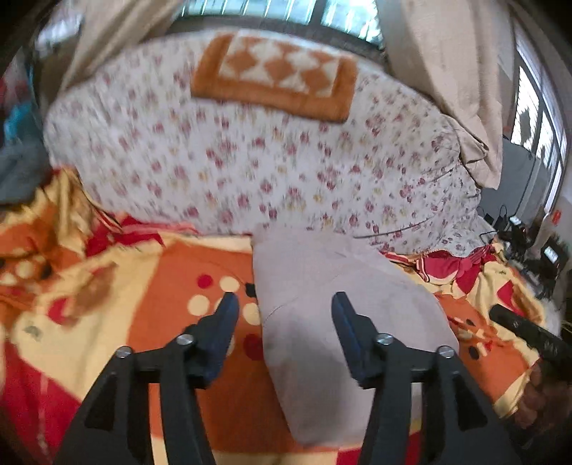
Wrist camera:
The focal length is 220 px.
[INFO] pale pinkish-beige garment position in the image: (321, 308)
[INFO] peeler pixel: Not in view.
[INFO] the spot at pixel (359, 193) z distance from camera (centimeters): 52
[INFO] the spot at pixel (162, 336) camera depth (centimeters): 21
